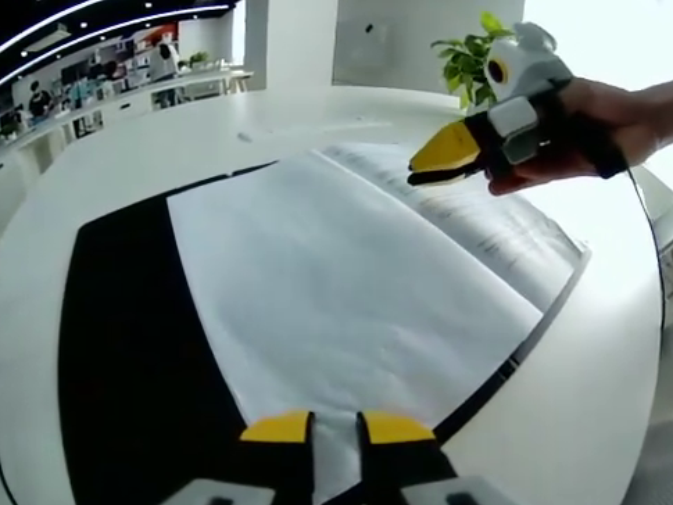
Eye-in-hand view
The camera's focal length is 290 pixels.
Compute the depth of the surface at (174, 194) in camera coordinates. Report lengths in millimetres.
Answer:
275 mm
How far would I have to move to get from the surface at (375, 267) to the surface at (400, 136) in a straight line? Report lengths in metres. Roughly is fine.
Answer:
0.36 m
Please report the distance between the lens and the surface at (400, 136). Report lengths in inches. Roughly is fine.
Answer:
19 in
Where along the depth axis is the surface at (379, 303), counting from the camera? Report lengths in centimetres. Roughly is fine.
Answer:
17 cm
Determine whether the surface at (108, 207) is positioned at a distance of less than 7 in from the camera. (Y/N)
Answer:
N
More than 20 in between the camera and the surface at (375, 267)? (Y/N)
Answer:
N
